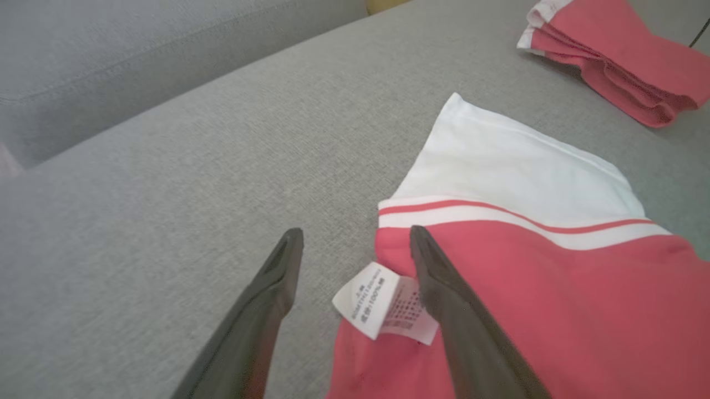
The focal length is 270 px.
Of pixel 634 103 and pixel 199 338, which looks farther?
pixel 634 103

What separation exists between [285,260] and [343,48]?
24.6cm

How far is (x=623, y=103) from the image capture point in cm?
21.8

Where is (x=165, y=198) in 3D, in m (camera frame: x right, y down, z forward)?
(-0.111, -0.007, 0.157)

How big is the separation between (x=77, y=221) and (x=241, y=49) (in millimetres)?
328

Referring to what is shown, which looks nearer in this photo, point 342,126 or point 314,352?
point 314,352

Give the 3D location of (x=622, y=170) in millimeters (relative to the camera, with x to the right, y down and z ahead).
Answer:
(203, -31, 197)

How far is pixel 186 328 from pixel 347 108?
0.173 metres

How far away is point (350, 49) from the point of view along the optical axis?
0.261 meters

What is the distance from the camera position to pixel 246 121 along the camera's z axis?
0.644 feet

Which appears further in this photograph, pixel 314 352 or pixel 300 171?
pixel 300 171

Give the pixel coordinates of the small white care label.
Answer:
[383, 308]

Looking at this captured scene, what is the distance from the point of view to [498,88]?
0.235 meters

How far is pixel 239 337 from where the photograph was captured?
0.207 feet

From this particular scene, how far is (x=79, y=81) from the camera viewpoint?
284mm

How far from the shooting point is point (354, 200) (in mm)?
160

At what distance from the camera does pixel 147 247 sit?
5.48 inches

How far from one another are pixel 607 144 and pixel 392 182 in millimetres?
189
